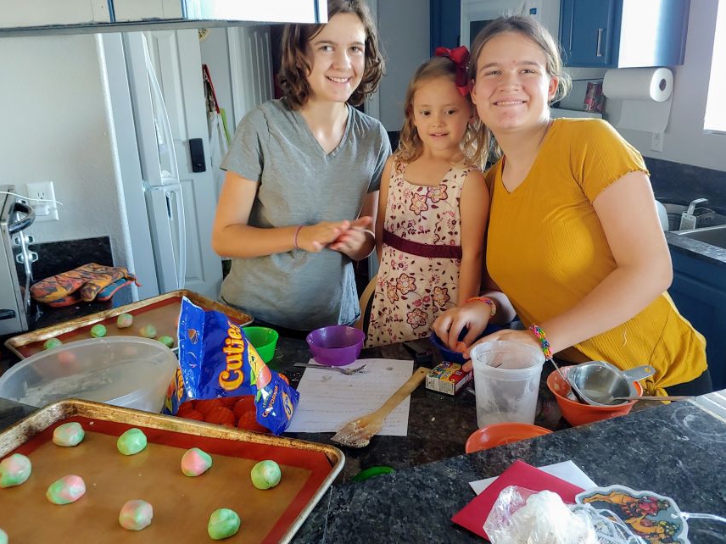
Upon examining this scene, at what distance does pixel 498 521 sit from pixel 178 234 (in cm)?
272

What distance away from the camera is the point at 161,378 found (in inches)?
40.7

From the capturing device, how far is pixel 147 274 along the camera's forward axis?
2406 mm

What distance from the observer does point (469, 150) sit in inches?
61.9

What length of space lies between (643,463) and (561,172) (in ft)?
2.28

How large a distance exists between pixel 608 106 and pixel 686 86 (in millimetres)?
445

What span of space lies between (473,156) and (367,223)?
39cm

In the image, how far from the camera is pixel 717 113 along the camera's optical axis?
2.65 metres

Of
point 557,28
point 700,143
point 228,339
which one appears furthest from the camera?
point 557,28

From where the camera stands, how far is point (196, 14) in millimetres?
545

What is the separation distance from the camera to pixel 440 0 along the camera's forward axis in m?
3.99

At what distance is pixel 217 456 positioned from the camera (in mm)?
717

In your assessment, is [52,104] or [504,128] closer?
[504,128]

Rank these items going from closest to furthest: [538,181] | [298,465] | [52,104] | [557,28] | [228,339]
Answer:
1. [298,465]
2. [228,339]
3. [538,181]
4. [52,104]
5. [557,28]

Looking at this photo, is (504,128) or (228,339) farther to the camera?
(504,128)

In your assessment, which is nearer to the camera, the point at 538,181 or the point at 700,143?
the point at 538,181

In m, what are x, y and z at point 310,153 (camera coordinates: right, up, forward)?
(-0.14, 0.32, 1.56)

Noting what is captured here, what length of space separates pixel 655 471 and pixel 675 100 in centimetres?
262

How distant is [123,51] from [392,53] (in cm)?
231

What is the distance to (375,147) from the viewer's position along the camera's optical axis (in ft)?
5.51

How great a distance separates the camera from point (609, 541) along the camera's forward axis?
52cm

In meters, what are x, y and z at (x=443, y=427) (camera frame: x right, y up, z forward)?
(0.14, -0.27, 1.00)

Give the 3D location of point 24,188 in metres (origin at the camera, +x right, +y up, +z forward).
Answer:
(-1.06, 0.26, 1.82)
